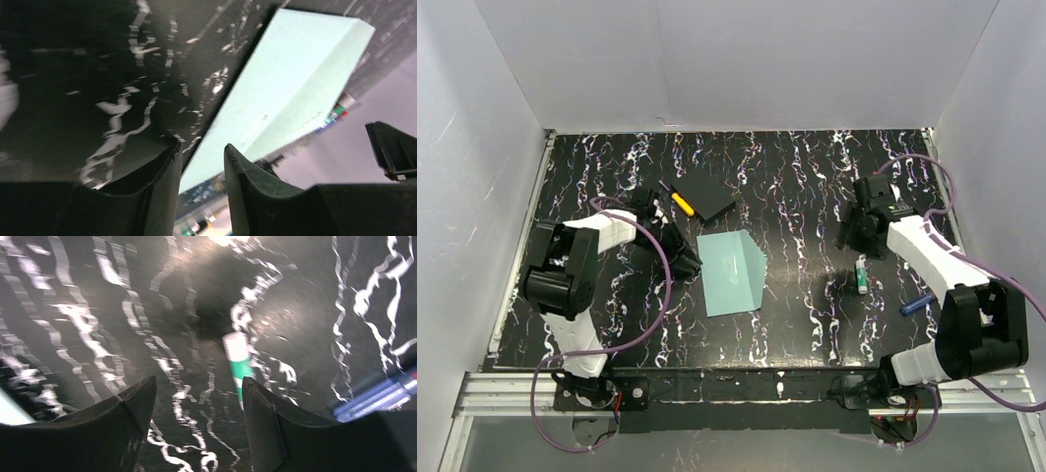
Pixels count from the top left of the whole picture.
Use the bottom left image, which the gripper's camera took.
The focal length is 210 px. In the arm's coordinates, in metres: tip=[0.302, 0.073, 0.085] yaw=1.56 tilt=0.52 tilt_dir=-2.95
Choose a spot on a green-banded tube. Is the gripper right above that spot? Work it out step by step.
Green-banded tube: pixel (237, 354)
Spot straight below the gripper: (207, 348)
Offset right in the image ≈ 0.029 m
Offset up in the image ≈ -0.001 m
Image right, in the arm's axes = (cos(yaw), sin(yaw)) = (cos(1.56), sin(1.56)) = (0.011, 1.000)
Image up, in the arm's axes = (-sin(yaw), cos(yaw)) = (-1.000, 0.011)
Move = offset right × image right + offset up × image up = 0.029 × (0.011, 1.000) + (-0.001) × (-1.000, 0.011) = (0.001, 0.029) m
Goal = tip + move = (0.302, 0.073) + (0.001, 0.029) = (0.303, 0.102) m
Distance to move = √(0.001² + 0.029²) = 0.029 m
Lined up (within 0.02 m)? 0.029 ≥ 0.02, so no
